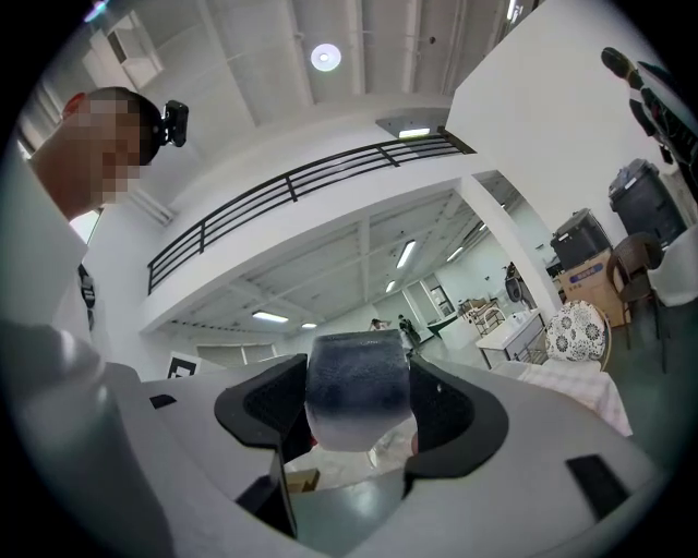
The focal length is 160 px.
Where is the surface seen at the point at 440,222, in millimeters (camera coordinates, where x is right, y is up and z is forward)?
(1745, 1102, 3055)

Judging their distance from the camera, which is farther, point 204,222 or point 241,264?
point 204,222

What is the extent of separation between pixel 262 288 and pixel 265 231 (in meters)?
1.253

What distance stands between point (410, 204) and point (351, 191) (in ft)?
3.478

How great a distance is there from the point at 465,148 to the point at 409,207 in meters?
1.609

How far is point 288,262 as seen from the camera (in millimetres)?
2145

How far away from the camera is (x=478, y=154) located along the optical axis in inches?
74.30

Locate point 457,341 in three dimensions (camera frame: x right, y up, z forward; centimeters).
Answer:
(255.1, -161.6, 354.1)

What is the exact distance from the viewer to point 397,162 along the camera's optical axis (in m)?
2.033

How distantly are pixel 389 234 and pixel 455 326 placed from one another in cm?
288.8

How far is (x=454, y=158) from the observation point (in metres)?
1.829

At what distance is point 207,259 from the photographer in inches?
57.86

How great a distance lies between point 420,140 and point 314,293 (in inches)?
145.99

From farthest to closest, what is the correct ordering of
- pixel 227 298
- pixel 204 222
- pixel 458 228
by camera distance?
pixel 458 228
pixel 227 298
pixel 204 222

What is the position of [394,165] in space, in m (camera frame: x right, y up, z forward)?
(0.559, 1.579, 2.031)

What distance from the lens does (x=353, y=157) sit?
2.126 metres

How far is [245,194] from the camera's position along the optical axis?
1951mm

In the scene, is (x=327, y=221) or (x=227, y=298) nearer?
(x=327, y=221)

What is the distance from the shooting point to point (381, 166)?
6.599ft

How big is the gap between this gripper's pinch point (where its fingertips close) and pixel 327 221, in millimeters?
1571

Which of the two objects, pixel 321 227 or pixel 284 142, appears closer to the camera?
pixel 321 227

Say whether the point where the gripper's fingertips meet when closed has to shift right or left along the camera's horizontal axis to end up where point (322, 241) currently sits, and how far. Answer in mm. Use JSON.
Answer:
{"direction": "left", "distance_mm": 410}

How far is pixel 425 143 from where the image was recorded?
2261 millimetres

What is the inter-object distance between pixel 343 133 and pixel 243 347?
5605 millimetres

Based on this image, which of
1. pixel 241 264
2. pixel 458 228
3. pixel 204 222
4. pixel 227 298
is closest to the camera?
pixel 241 264

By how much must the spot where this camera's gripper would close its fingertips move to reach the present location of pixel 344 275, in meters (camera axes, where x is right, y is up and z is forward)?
(-0.213, 0.084, 3.327)

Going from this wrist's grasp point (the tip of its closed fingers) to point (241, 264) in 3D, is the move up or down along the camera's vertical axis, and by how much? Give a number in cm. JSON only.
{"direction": "up", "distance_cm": 17.8}
